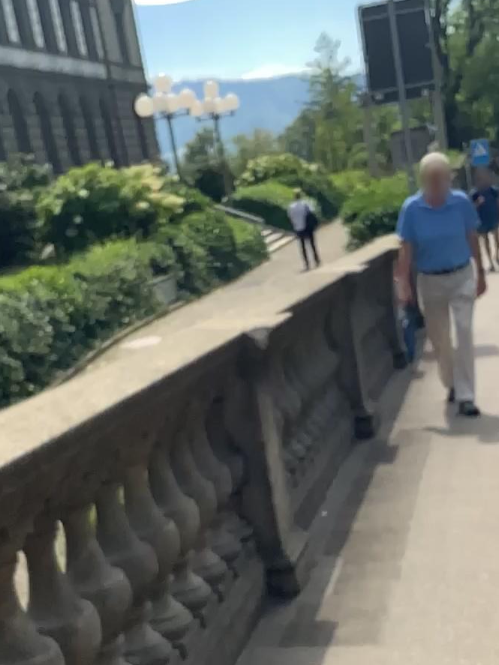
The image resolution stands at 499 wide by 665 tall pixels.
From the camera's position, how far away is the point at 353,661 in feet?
12.4

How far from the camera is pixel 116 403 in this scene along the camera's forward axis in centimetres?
298

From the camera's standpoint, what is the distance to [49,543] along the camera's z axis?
2.69m

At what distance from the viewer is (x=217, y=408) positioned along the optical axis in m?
4.27

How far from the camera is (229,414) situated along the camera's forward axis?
439cm
